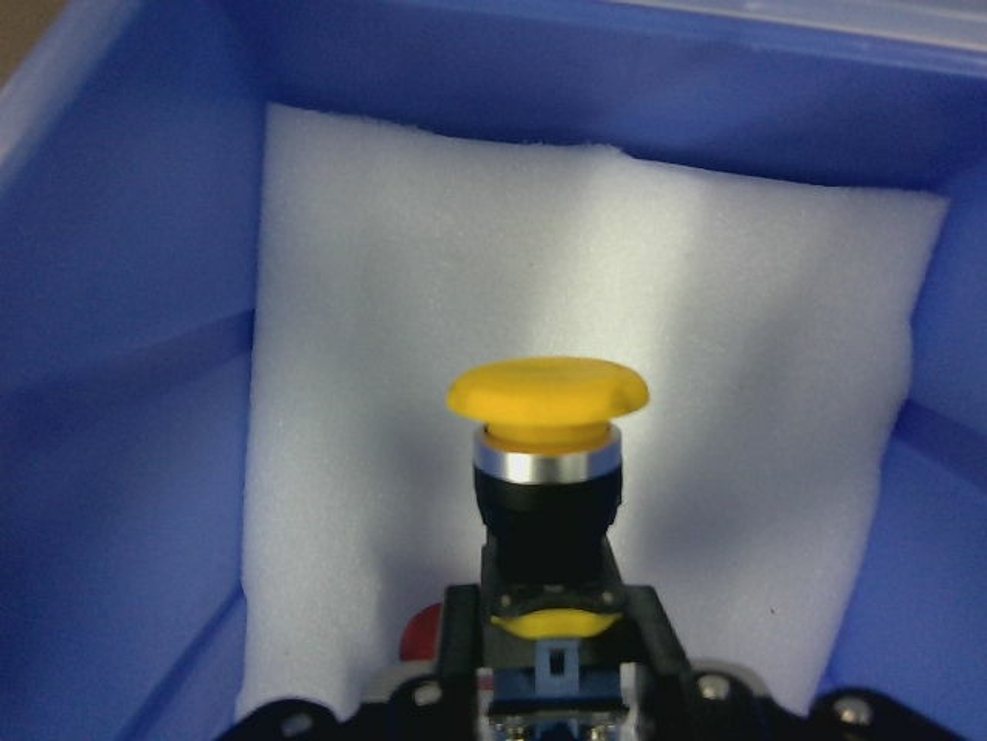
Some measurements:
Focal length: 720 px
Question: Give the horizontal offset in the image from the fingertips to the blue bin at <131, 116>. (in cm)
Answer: Just about 7.7 cm to the left.

